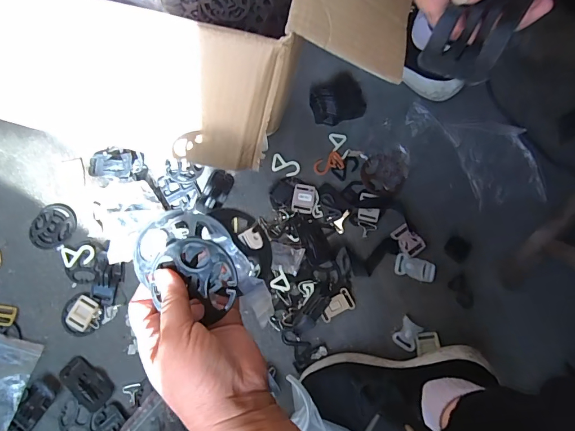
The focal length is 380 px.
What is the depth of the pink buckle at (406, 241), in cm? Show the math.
Endpoints: (397, 228), (419, 255)
True size: about 5.0 cm
Size in pixels = sqrt((419 - 397)^2 + (255 - 228)^2) = 35 px
Distance from the camera = focal length * true size / size in pixels = 380 * 5.0 / 35 = 54.3 cm
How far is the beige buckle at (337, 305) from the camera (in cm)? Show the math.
Endpoints: (322, 316), (354, 299)
True size: about 5.0 cm
Size in pixels = sqrt((354 - 322)^2 + (316 - 299)^2) = 36 px
Distance from the camera = focal length * true size / size in pixels = 380 * 5.0 / 36 = 52.8 cm
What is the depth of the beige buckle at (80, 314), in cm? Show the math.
Endpoints: (82, 294), (82, 334)
True size: about 5.4 cm
Size in pixels = 334 - 294 = 40 px
Distance from the camera = focal length * true size / size in pixels = 380 * 5.4 / 40 = 51.3 cm
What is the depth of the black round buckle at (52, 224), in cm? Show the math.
Endpoints: (29, 226), (77, 226)
True size: about 6.8 cm
Size in pixels = 77 - 29 = 48 px
Distance from the camera = focal length * true size / size in pixels = 380 * 6.8 / 48 = 53.8 cm
